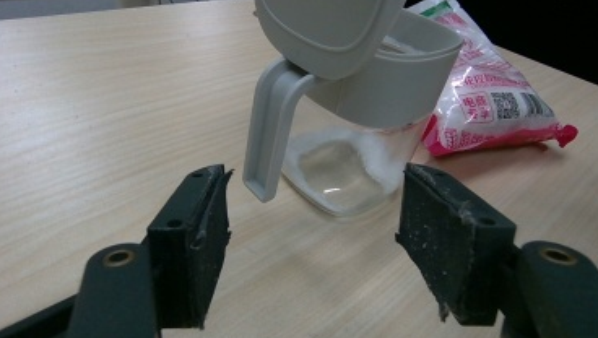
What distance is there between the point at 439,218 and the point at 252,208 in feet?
0.46

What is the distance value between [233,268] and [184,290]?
0.356 ft

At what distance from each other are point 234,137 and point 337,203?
0.09 m

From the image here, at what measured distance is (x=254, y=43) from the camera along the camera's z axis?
1.325 ft

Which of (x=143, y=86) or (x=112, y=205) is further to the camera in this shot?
(x=143, y=86)

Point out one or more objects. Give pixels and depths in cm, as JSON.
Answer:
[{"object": "jug", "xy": [366, 91], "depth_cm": 16.0}]

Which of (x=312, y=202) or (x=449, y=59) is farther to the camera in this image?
(x=312, y=202)

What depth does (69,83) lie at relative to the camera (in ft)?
0.93

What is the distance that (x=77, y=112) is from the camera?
25.5 centimetres

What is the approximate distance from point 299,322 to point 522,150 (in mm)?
256

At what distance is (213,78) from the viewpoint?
0.33 metres

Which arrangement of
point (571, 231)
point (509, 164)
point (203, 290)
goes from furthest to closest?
point (509, 164) → point (571, 231) → point (203, 290)

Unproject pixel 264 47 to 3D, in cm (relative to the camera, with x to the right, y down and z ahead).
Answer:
(-4.0, -13.7, 39.7)

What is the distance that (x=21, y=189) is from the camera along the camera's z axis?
195 mm

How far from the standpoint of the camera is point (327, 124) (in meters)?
0.18

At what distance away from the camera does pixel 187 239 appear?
0.07 m

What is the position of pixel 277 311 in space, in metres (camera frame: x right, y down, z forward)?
(-0.010, 0.066, 0.164)

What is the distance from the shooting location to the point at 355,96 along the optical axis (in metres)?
0.16
